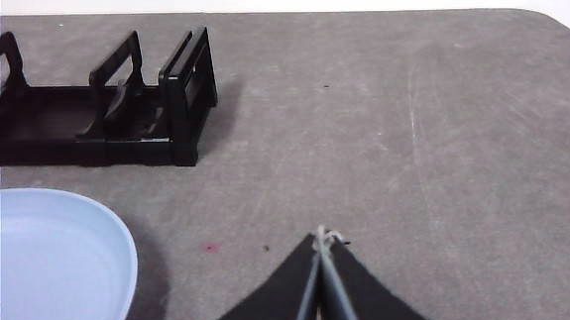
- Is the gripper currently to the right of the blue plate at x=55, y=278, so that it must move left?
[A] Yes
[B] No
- A
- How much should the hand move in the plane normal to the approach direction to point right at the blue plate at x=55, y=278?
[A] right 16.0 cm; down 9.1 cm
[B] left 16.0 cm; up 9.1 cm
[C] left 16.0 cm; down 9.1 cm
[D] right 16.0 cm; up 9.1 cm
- C
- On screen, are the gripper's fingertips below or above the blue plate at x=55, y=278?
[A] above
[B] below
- A
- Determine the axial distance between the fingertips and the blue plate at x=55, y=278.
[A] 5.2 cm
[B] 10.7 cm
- B
